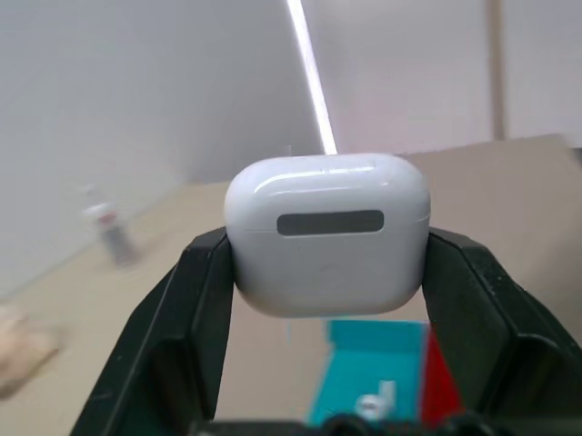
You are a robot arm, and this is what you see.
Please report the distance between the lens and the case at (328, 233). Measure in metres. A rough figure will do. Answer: 0.08m
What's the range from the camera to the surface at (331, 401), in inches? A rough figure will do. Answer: 9in
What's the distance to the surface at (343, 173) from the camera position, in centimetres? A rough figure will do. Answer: 8cm
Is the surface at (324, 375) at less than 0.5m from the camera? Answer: Yes
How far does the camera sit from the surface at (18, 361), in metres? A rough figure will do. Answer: 0.33m
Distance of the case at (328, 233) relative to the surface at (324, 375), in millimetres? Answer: 200mm
